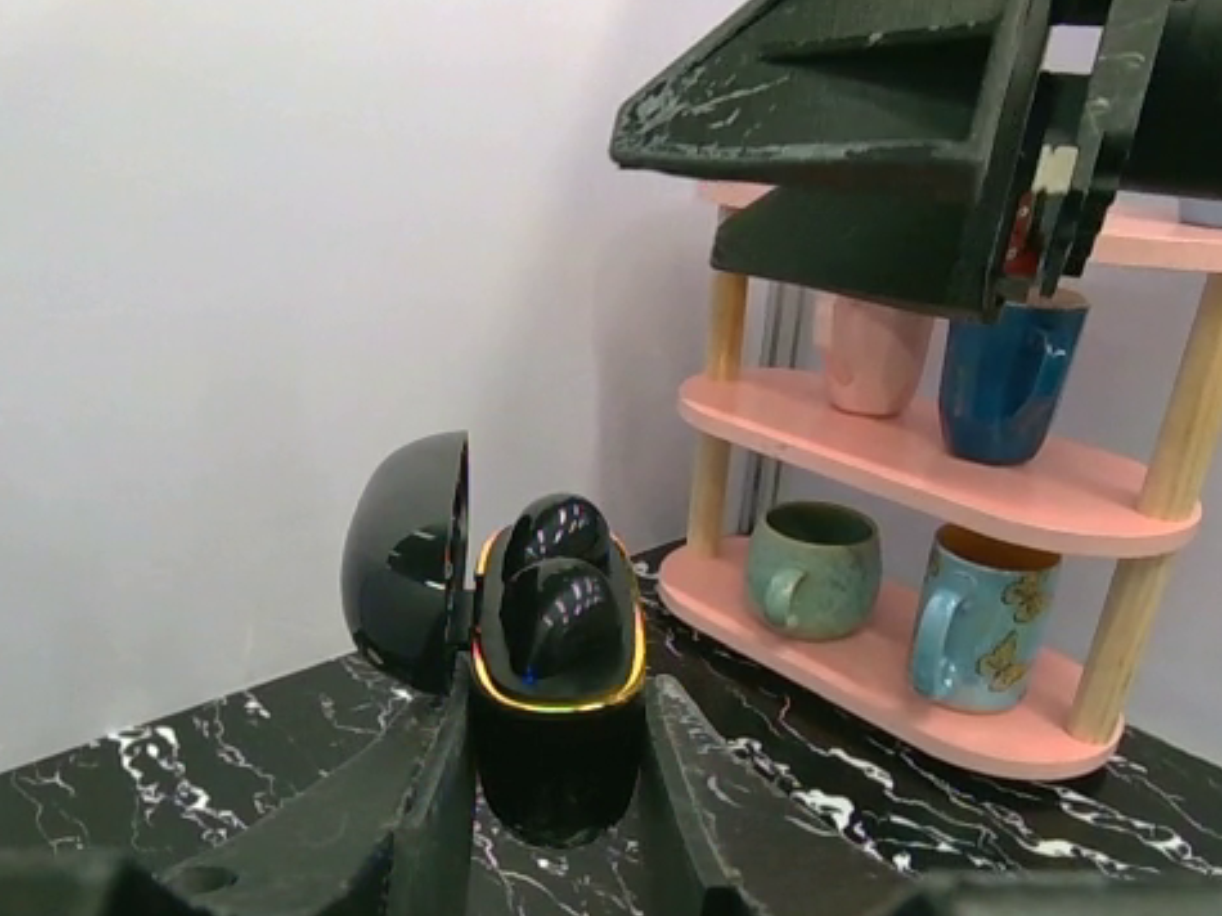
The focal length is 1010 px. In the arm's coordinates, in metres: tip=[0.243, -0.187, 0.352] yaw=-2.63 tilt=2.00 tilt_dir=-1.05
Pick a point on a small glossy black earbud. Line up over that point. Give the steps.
Small glossy black earbud: at (559, 618)
Spot straight below the gripper: (554, 700)
Error right in the picture ≈ 0.001 m
Error up in the picture ≈ -0.017 m (measured parallel to the ground, though from here the point appears above the landing spot)
Picture right, in the arm's axes = (cos(yaw), sin(yaw)) = (cos(-2.63), sin(-2.63)) = (-0.872, -0.490)
Picture up, in the arm's axes = (-sin(yaw), cos(yaw)) = (0.490, -0.872)
Move = error right × picture right + error up × picture up = 0.001 × (-0.872, -0.490) + (-0.017) × (0.490, -0.872) = (-0.009, 0.014) m
New position = tip + move = (0.243, -0.187) + (-0.009, 0.014) = (0.234, -0.173) m
Length of the move = √((-0.009)² + 0.014²) = 0.017 m
Lined up already (within 0.02 m)? 0.017 < 0.02, so yes
